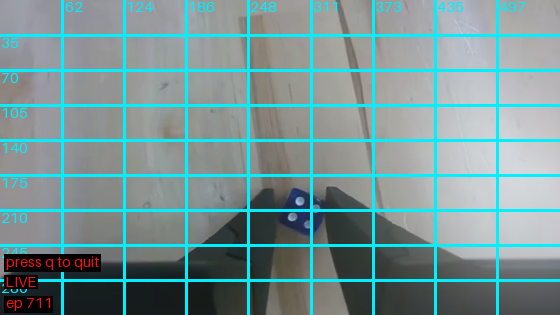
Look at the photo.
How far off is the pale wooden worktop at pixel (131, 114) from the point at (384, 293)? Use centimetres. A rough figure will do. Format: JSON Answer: {"result_cm": 11}
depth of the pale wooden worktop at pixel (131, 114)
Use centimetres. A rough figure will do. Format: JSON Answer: {"result_cm": 11}
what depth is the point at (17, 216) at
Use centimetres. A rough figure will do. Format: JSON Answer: {"result_cm": 10}
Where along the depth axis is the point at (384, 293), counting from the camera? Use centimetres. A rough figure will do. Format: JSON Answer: {"result_cm": 6}
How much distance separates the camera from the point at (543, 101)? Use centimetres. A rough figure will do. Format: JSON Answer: {"result_cm": 12}
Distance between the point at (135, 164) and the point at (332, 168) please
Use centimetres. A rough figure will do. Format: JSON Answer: {"result_cm": 7}
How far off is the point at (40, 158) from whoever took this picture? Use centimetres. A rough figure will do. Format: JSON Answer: {"result_cm": 11}
